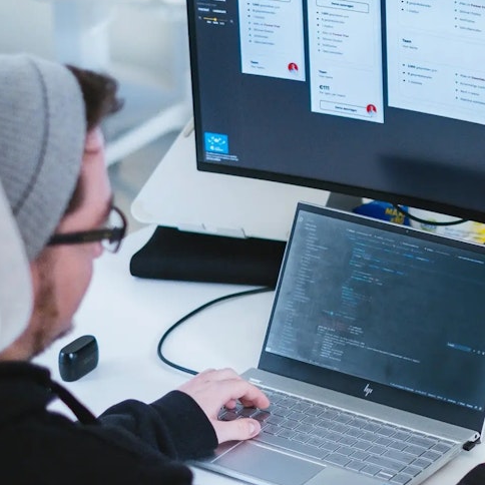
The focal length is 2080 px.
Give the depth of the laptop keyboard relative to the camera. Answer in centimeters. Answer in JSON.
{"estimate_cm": 242}

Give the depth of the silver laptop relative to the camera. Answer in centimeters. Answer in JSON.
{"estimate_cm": 250}

